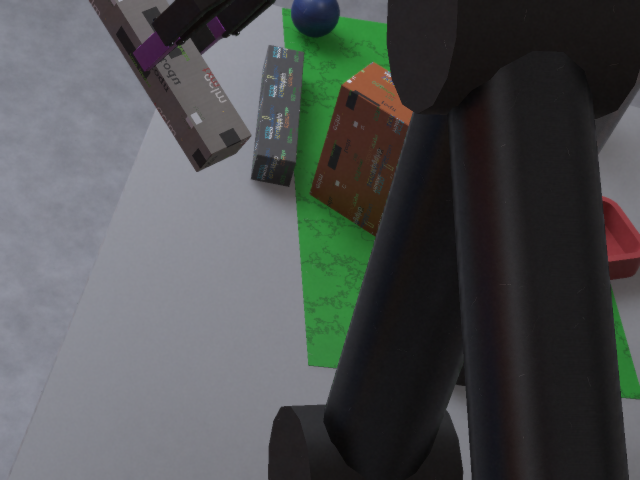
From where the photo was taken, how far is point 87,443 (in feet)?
4.178

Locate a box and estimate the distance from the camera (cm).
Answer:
(362,148), 149.8 cm

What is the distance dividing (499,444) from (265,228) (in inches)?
30.83

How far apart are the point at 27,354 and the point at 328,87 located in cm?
101.9

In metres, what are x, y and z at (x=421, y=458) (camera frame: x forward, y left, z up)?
(1.047, -0.072, -0.155)

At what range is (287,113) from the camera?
5.274 feet

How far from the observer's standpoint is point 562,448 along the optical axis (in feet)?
2.457

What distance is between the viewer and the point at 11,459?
2.354m

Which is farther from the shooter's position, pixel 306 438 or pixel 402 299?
pixel 306 438

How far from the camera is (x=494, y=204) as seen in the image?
2.597ft

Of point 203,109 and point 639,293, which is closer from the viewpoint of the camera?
point 203,109

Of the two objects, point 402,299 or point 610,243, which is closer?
point 402,299

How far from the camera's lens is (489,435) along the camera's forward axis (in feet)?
2.522

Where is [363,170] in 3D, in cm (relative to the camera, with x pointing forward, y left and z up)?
(151.2, -4.5, 7.1)

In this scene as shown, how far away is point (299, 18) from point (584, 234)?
101.1 centimetres

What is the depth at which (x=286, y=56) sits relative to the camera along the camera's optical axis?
5.521ft

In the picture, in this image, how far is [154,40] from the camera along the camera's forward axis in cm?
116.9

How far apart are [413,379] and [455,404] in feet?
1.418
